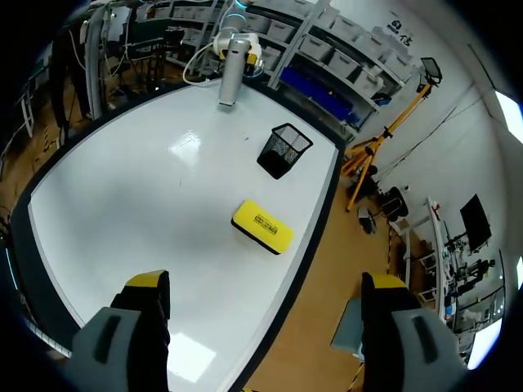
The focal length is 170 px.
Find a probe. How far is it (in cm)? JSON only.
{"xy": [230, 77], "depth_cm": 33.7}
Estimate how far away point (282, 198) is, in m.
0.38
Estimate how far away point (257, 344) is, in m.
0.20
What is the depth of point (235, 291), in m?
0.24
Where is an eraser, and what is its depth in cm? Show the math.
Location: (261, 226)
Opposite edges: (237, 209), (289, 246)
Span in pixels = √((289 − 237)² + (246 − 209)²) = 64 px
Real span ≈ 11.2 cm
Depth = focal length × real span ÷ span in pixels = 170 × 11.2 ÷ 64 = 29.7 cm
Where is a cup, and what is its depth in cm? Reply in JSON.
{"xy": [283, 149], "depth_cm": 34.4}
